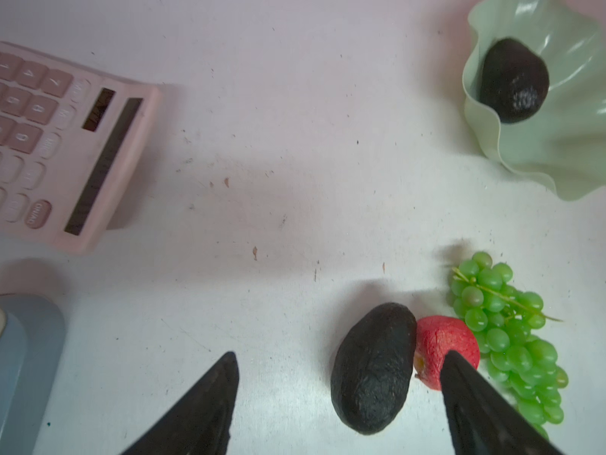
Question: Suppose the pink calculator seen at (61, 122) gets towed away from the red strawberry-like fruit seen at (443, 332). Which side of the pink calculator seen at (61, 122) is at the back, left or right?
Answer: right

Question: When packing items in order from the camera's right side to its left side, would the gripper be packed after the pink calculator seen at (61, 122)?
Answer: no

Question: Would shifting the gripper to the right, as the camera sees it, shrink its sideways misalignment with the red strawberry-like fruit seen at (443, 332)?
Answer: yes

